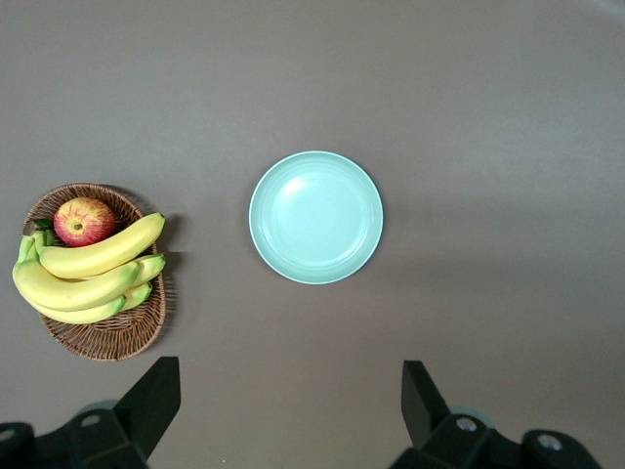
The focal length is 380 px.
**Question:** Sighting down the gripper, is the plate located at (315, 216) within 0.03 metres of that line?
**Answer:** no

